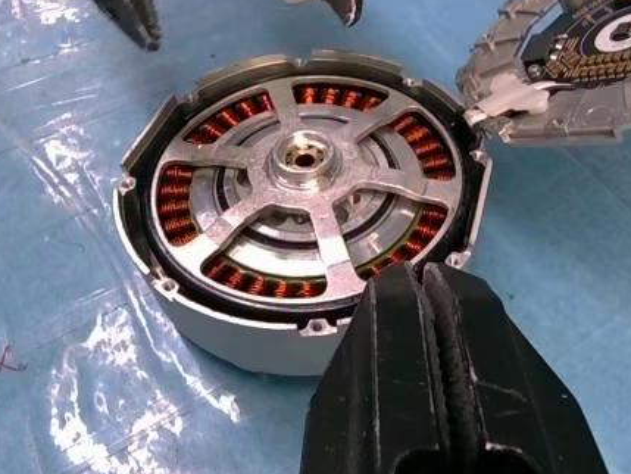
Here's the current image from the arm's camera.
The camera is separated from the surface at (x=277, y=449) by 5 inches.
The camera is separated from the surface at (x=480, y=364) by 3 inches.
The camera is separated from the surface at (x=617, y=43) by 6 inches.
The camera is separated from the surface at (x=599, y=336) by 6 inches.
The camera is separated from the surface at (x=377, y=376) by 3 inches.
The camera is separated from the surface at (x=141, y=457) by 5 inches.
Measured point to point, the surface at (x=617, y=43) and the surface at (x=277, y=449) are 5 inches apart.
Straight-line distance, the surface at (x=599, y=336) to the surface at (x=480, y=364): 4 inches.
